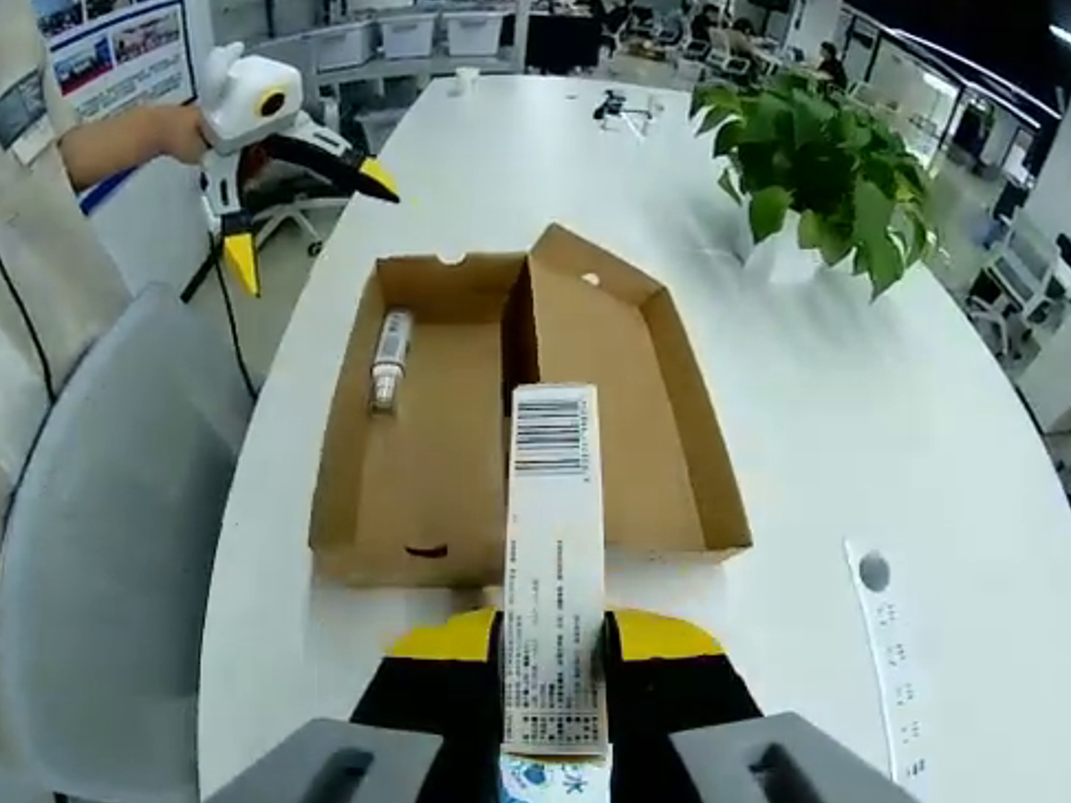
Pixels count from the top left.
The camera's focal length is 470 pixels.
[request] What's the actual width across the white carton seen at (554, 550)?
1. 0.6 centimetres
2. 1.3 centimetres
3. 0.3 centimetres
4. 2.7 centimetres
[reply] 4.
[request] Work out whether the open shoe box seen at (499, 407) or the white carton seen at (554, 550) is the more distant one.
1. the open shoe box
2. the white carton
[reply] 1.
